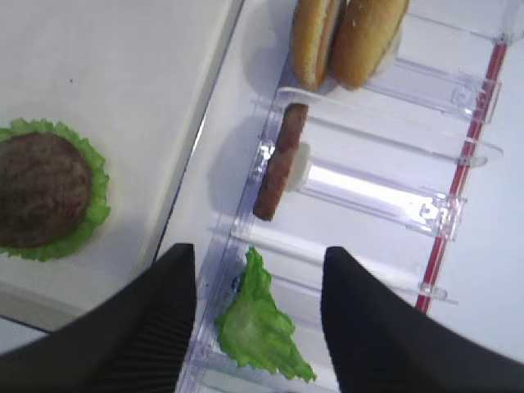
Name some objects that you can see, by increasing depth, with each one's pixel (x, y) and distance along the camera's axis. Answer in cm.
1. brown burger patty: [277, 172]; 25.3 cm
2. green lettuce leaf: [253, 332]; 27.2 cm
3. hot dog bun: [368, 29]; 27.6 cm
4. hot dog bun: [315, 24]; 28.3 cm
5. brown burger patty: [45, 182]; 31.4 cm
6. green lettuce leaf: [98, 210]; 32.8 cm
7. white tray: [135, 79]; 35.1 cm

